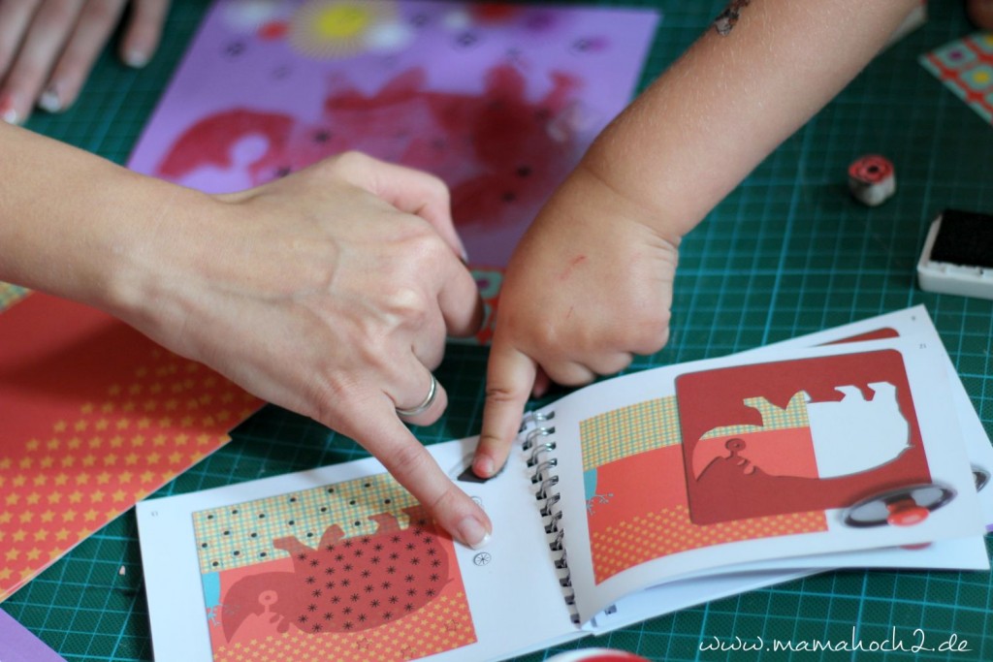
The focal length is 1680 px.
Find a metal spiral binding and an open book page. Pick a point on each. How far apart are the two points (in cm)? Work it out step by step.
Metal spiral binding: at (546, 496), depth ≈ 58.5 cm
Open book page: at (753, 461), depth ≈ 56.3 cm
Offset in the image plane ≈ 7.0 cm
Depth offset = 58.5 - 56.3 = 2.2 cm
Total distance = sqrt(offset in the image plane^2 + depth offset^2) = sqrt(7.0^2 + 2.2^2) = 7.3 cm
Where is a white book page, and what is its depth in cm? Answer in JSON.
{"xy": [781, 545], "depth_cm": 54.3}
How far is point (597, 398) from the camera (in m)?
0.597
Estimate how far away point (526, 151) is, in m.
0.707
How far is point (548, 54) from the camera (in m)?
0.743
